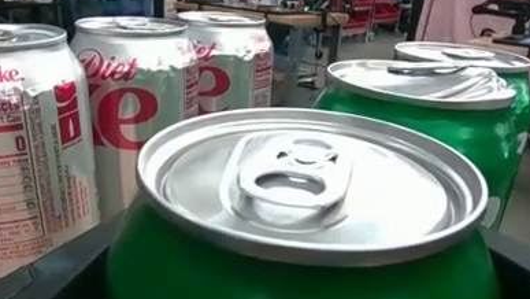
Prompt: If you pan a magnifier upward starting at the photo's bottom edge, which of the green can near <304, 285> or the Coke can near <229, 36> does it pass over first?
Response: the green can

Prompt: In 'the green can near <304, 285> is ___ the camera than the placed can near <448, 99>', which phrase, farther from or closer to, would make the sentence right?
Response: closer to

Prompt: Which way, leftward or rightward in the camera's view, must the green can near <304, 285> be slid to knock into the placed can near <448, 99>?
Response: rightward

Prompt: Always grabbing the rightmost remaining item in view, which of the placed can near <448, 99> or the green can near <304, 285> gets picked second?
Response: the green can

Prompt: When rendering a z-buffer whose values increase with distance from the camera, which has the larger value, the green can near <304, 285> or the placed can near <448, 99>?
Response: the placed can

